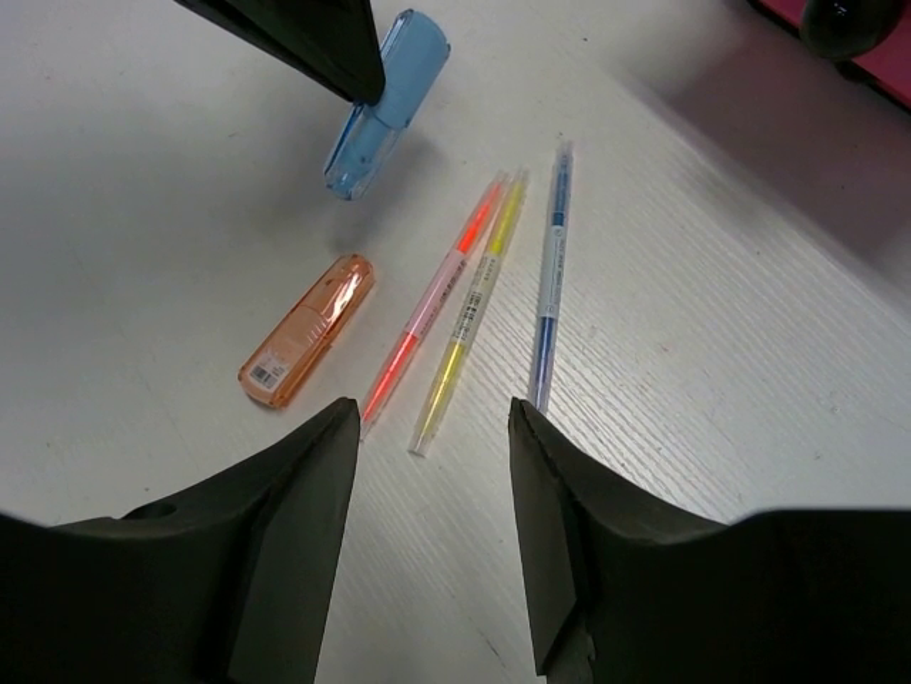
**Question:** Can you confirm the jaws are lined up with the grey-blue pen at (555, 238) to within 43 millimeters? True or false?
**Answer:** False

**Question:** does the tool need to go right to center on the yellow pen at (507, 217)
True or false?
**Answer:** True

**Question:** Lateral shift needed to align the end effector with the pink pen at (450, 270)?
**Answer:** 3 millimeters to the right

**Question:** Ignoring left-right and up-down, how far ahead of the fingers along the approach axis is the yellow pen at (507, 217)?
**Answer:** 147 millimeters

